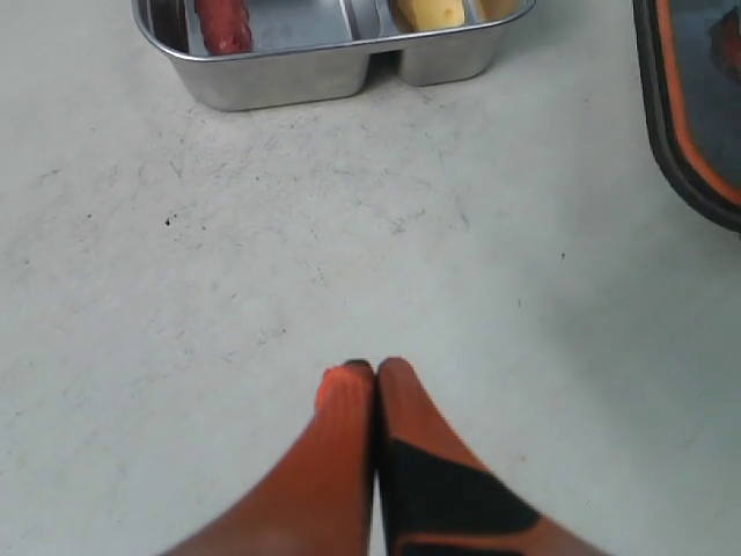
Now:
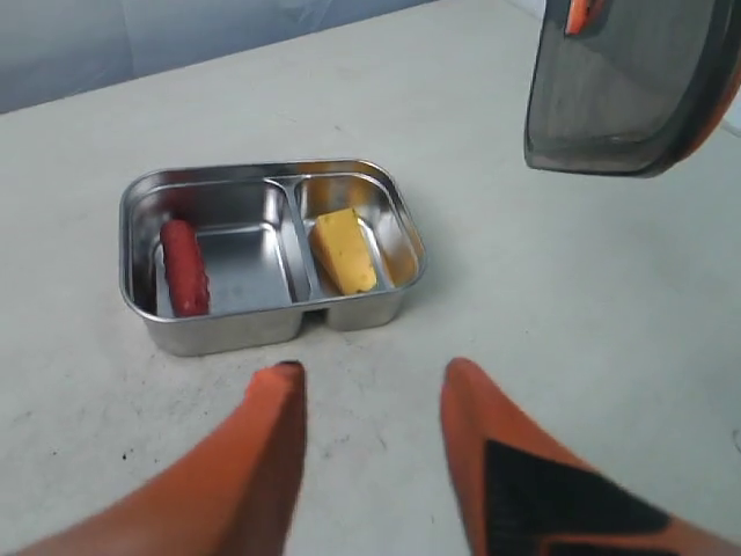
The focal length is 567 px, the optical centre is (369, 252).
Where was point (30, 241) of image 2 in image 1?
out of view
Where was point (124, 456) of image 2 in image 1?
[167, 222]
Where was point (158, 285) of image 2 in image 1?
[188, 24]
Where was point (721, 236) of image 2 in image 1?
out of view
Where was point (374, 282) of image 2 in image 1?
[462, 18]
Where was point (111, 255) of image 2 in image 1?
out of view
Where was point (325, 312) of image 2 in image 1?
[398, 57]
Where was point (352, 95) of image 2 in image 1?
out of view
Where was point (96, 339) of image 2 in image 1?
[122, 88]
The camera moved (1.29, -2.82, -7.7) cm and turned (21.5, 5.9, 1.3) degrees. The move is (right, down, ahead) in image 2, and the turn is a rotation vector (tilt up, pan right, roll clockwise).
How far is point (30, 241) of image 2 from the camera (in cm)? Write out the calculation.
Match in image 1: out of view, so can't triangulate
Depth by eye ~ 46.3 cm
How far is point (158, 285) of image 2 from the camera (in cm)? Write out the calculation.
Match in image 1: (188, 24)
Lens distortion: small
With the camera's turn undone = (188, 24) rotated by (-21.5, -5.9, -1.3) degrees = (134, 249)
Parallax in y = 249 - 285 = -36 px
Pixels from centre = 249 - 252 = -3 px
Depth = (focal length * move down - pixels from centre * move ahead) / parallax = (567 * (-2.82) - (-3) * (-7.7)) / (-36) = (-1598.94 - 23.1) / (-36) = -1622.04 / (-36) = 45.1 cm
